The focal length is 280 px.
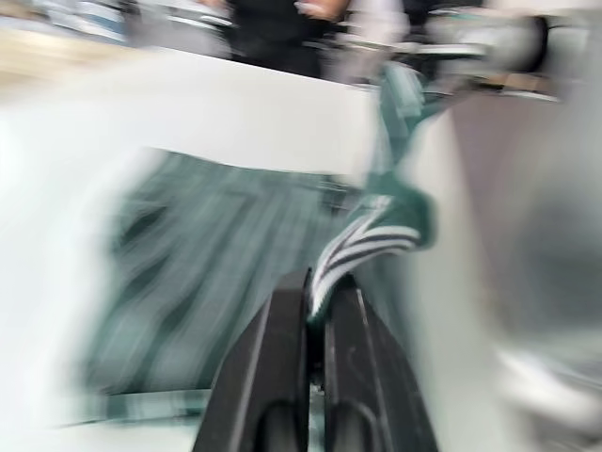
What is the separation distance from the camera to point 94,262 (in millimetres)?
209

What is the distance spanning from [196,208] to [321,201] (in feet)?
0.400

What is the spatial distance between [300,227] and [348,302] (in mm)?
200

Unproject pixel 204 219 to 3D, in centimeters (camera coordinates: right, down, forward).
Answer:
(-9.4, -2.4, 25.8)

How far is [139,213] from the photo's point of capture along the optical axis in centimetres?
25.0

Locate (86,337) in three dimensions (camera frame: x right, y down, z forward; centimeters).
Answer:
(-13.3, 5.5, 17.0)

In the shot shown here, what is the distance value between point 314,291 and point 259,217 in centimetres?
20.9

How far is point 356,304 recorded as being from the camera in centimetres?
6.7

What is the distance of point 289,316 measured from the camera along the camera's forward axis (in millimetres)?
65

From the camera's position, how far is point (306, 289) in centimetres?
7.2

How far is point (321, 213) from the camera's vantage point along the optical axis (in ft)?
0.918

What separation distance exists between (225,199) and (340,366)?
25.4 cm

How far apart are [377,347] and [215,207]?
0.803 feet

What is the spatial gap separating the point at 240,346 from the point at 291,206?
234 millimetres

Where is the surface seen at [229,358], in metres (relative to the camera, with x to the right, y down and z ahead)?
(-0.017, 0.023, 0.060)

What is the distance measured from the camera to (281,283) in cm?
7.3

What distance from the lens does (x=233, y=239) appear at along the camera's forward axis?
24.6cm

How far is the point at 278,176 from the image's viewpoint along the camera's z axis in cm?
33.0
